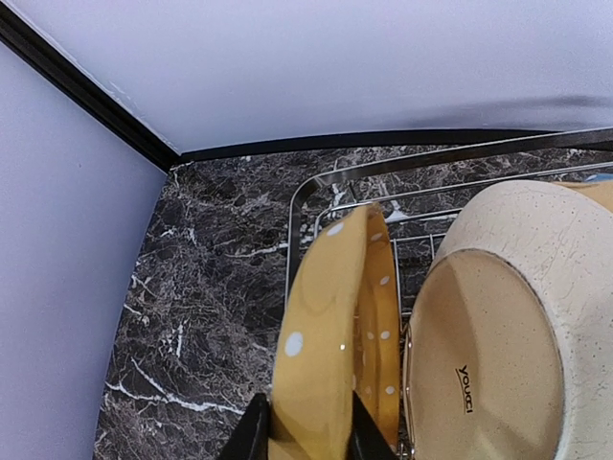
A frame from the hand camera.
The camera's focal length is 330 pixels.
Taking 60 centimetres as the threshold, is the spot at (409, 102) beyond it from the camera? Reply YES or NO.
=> NO.
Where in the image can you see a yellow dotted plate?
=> (321, 326)
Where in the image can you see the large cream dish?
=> (498, 326)
